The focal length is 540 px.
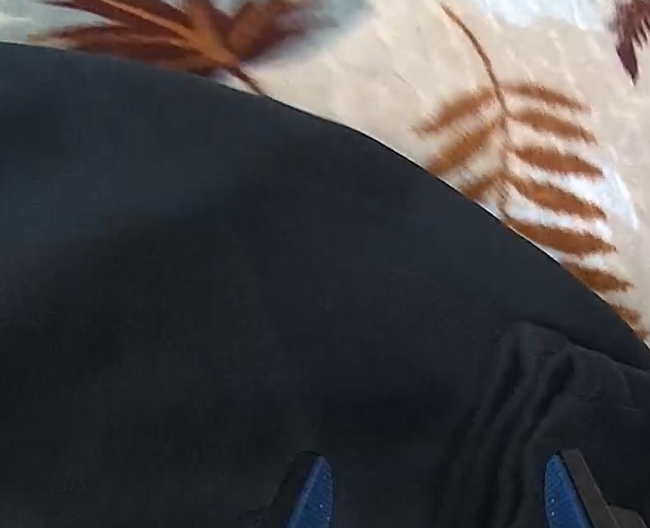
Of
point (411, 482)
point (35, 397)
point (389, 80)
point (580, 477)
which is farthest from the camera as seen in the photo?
point (389, 80)

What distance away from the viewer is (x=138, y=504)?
120 millimetres

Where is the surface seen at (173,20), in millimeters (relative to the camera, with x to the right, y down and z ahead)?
(-57, -86, 172)

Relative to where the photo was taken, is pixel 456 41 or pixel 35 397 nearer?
pixel 35 397

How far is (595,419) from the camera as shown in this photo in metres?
0.150

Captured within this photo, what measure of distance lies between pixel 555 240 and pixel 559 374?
0.213 ft

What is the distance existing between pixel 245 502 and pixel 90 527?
0.140 ft

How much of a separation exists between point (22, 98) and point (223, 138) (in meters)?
0.060

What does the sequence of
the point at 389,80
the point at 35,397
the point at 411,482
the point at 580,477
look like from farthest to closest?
the point at 389,80 > the point at 411,482 > the point at 35,397 > the point at 580,477

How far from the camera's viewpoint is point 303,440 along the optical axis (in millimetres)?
135

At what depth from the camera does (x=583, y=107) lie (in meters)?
0.217

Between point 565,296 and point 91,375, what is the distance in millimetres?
144

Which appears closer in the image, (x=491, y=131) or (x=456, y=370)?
(x=456, y=370)

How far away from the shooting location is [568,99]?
0.215 m

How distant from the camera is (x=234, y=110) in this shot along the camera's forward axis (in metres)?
0.142

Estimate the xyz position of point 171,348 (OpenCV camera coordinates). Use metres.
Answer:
(-0.038, 0.020, 0.128)

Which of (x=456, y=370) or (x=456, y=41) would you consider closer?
(x=456, y=370)

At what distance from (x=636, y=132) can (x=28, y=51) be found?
0.255m

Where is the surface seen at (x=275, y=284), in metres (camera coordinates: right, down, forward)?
(-0.013, 0.005, 0.139)

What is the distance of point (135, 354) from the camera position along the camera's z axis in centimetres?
12.5

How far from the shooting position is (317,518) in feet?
0.320

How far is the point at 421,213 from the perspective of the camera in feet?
0.513

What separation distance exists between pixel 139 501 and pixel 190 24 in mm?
151
